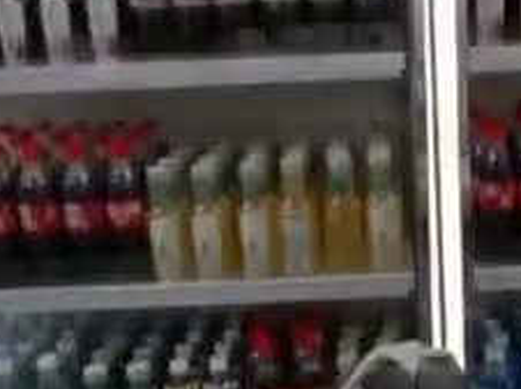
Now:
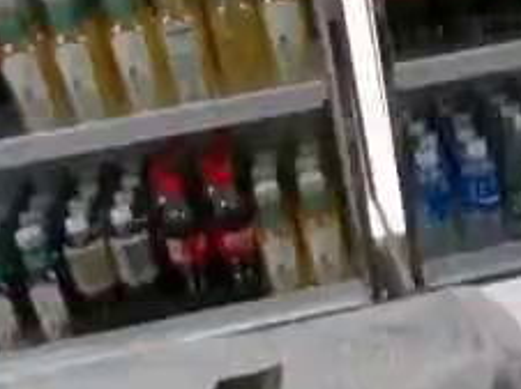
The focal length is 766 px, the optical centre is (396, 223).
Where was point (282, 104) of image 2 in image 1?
[373, 288]
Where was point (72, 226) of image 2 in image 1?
[175, 367]
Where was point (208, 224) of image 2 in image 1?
[291, 384]
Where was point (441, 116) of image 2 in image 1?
[516, 318]
